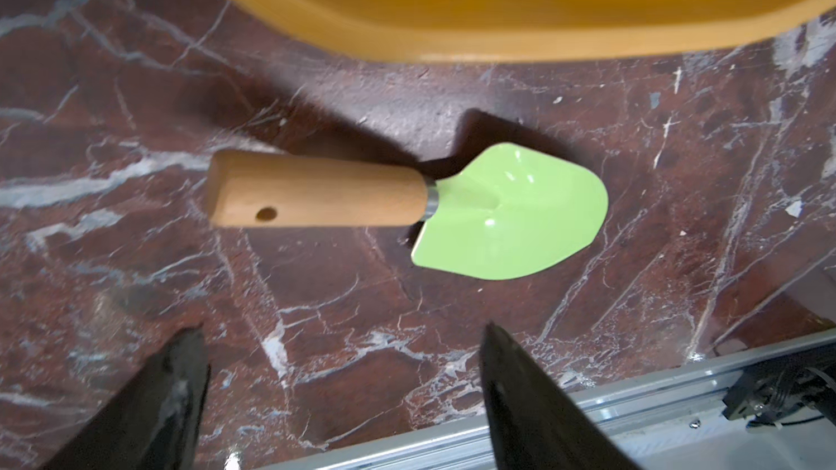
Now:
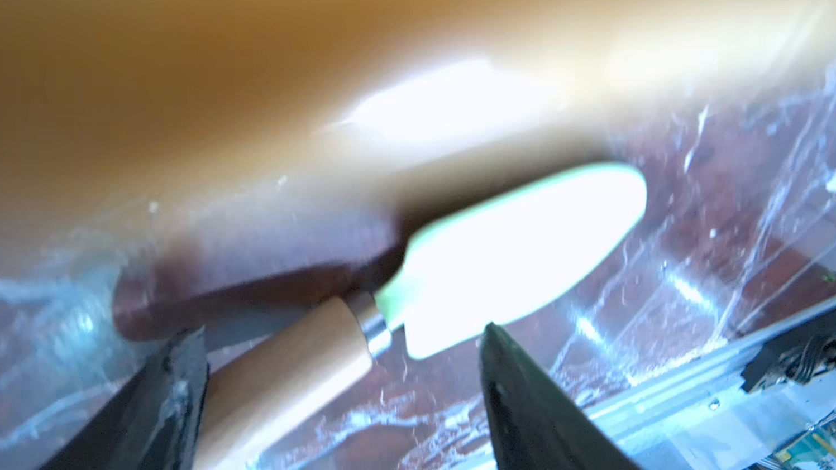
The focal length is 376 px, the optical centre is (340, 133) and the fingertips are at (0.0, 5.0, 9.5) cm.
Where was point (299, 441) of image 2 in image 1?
[330, 346]
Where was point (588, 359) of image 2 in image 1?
[573, 336]
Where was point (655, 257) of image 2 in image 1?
[631, 244]
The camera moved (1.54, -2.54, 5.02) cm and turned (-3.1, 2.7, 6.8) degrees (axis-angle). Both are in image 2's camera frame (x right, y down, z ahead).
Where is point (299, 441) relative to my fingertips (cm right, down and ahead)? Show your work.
Same point in image 1: (330, 346)
Lens distortion: small
Corrected for the turn = (330, 346) rotated by (3.1, -2.7, -6.8) degrees = (336, 321)
Disparity in y = 321 − 441 = -120 px
Pixels from centre = 321 − 133 = 188 px
Depth = (focal length × move down − pixels from centre × move ahead) ÷ disparity = (376 × (-2.54) − 188 × 5.02) ÷ (-120) = (-955.04 − 943.76) ÷ (-120) = -1898.8 ÷ (-120) = 15.8 cm
Right of the camera ≈ -1.8 cm
Down from the camera ≈ 12.1 cm
From the fingertips = (right, down, depth) − fingertips = (-1.8, 12.1, 15.8) − (0.0, 5.0, 9.5) = (-1.8, 7.1, 6.3) cm
Between the fingers? no
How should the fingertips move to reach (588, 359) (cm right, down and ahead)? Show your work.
Same point in image 1: (573, 336)
Lens distortion: small
Corrected for the turn = (573, 336) rotated by (3.1, -2.7, -6.8) degrees = (564, 279)
Disparity in y = 279 − 359 = -80 px
Pixels from centre = 279 − 133 = 146 px
Depth = (focal length × move down − pixels from centre × move ahead) ÷ disparity = (376 × (-2.54) − 146 × 5.02) ÷ (-80) = (-955.04 − 732.92) ÷ (-80) = -1687.96 ÷ (-80) = 21.1 cm
Right of the camera ≈ 14.0 cm
Down from the camera ≈ 11.9 cm
From the fingertips = (right, down, depth) − fingertips = (14.0, 11.9, 21.1) − (0.0, 5.0, 9.5) = (14.0, 6.9, 11.6) cm
Between the fingers? no
